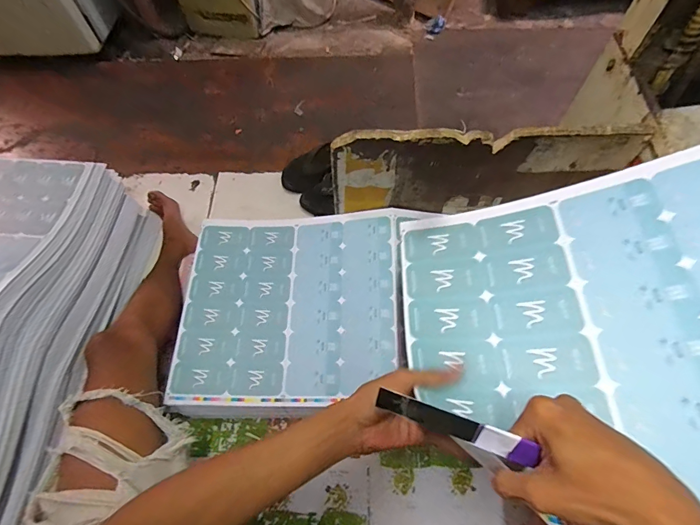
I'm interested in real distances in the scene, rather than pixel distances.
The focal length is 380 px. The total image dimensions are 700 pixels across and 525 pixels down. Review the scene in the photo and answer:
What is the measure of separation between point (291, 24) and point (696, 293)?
1496 millimetres

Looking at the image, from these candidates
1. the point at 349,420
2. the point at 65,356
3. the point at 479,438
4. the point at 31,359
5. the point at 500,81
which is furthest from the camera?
the point at 500,81

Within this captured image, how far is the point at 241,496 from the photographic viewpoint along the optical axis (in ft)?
1.126

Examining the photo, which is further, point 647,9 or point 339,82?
point 339,82

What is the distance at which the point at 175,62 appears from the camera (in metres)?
1.454

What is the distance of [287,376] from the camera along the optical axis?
0.662 metres

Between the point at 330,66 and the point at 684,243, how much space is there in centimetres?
125.9

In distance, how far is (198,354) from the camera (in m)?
0.682

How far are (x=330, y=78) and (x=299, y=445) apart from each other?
4.269ft

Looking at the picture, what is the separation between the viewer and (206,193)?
3.668ft

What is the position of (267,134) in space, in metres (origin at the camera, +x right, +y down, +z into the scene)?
(-0.275, -0.425, 1.268)

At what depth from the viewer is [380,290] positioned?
692 millimetres

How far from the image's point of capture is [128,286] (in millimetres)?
928

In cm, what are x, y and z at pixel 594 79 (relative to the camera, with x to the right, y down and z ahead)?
(47.9, -35.9, 74.8)

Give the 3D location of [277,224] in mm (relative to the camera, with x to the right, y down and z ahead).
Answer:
(-153, -80, 799)

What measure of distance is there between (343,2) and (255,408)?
1.623m

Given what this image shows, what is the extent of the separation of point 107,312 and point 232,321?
0.367 m

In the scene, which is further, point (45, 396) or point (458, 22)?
point (458, 22)

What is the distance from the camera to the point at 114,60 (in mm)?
1395

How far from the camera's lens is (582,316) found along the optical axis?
414 mm

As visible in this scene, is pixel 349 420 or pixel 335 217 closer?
pixel 349 420

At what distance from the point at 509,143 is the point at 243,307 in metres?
0.543

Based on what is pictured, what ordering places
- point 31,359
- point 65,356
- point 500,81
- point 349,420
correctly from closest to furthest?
1. point 349,420
2. point 31,359
3. point 65,356
4. point 500,81
